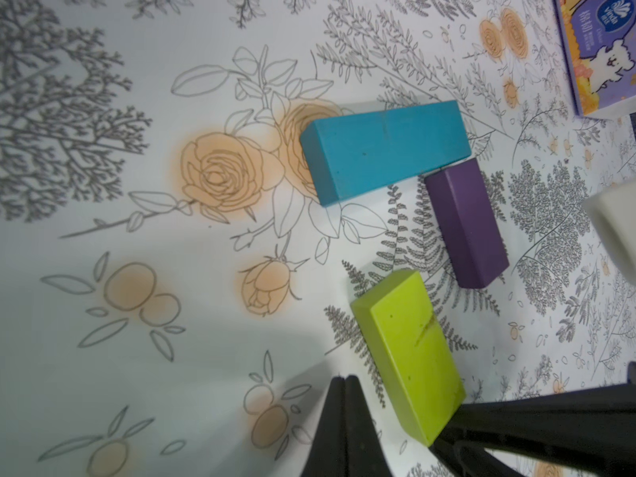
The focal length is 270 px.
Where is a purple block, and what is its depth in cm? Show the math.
Pixel: (457, 191)
Edge pixels: (449, 167), (488, 284)
Span in the image = √((488 - 449)² + (284 - 167)²) = 123 px
Real span ≈ 5.9 cm
Distance = focal length · real span / span in the image = 270 · 5.9 / 123 = 13.0 cm
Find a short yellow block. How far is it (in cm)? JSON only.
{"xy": [393, 310], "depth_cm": 10.5}
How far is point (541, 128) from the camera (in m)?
0.221
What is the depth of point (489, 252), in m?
0.140
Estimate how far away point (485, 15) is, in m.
0.194
